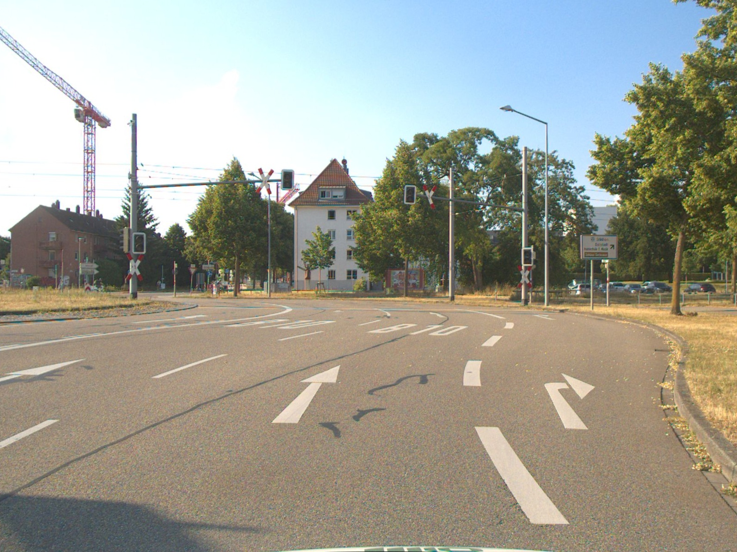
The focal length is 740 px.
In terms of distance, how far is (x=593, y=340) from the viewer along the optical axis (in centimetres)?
1812

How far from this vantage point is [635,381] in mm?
11260

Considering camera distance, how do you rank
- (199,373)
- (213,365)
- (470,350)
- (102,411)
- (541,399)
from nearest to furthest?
(102,411) < (541,399) < (199,373) < (213,365) < (470,350)

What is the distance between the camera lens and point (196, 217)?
66897 millimetres

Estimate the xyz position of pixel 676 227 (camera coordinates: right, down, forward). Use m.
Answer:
(12.91, -1.96, 30.86)

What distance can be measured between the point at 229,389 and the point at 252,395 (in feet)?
2.19

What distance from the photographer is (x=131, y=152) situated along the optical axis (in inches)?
1421

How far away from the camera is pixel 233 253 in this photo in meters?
72.4

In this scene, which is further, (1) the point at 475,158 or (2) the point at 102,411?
(1) the point at 475,158

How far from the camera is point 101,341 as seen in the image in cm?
1626

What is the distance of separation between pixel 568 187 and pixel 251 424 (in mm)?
66667

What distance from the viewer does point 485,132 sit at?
62.1 metres

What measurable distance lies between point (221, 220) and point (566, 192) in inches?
1239

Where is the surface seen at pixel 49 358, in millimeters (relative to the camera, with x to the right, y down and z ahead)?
(-5589, 1371, 13146)

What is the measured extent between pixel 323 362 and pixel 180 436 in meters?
5.92

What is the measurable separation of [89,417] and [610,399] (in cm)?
634

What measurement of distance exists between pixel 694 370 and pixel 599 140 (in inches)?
786

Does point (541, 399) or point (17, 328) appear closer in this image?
point (541, 399)

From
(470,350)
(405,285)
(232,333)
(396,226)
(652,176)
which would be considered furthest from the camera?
(405,285)

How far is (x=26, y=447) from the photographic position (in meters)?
6.63

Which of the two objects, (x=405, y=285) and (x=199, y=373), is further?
(x=405, y=285)

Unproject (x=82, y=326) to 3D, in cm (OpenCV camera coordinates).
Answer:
(-776, 132, 2035)

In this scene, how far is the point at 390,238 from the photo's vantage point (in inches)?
2319
